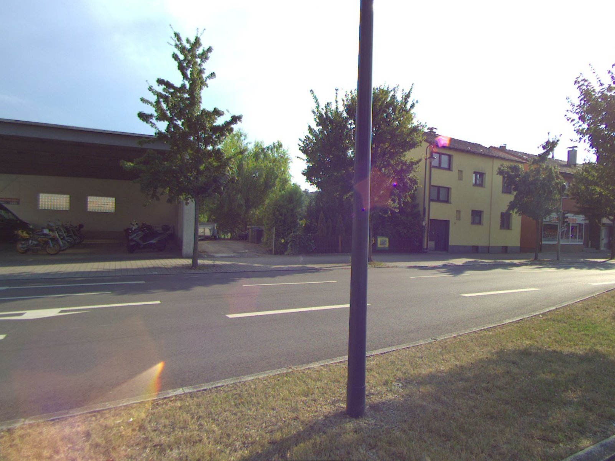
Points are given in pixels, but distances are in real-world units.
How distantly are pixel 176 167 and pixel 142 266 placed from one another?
3570mm

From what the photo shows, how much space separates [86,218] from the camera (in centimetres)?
3291

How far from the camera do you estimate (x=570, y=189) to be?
2897cm

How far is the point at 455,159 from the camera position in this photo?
26331 mm

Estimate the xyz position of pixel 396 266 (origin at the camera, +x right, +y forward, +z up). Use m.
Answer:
(3.85, 16.08, -1.48)

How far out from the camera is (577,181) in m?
28.5

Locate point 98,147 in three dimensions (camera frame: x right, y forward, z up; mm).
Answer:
(-10457, 19635, 3980)

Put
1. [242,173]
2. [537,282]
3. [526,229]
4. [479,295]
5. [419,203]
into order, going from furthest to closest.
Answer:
[526,229] → [242,173] → [419,203] → [537,282] → [479,295]

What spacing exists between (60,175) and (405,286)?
106 ft

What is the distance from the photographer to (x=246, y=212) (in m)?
27.5

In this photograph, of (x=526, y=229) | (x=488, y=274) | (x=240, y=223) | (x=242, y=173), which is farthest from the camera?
(x=526, y=229)

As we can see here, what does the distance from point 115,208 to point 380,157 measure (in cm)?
2575

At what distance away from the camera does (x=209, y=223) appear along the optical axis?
2597 centimetres

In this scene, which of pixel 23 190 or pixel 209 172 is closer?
pixel 209 172

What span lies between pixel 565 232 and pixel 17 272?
39347mm

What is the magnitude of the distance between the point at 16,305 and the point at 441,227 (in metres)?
24.1

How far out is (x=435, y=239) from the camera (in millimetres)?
26037

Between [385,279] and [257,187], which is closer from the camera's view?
[385,279]

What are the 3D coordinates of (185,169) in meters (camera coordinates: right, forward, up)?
(-4.51, 14.38, 2.17)

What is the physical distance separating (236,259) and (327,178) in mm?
5215

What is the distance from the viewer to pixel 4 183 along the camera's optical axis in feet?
101

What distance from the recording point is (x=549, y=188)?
2359 centimetres

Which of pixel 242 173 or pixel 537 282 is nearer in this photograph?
pixel 537 282
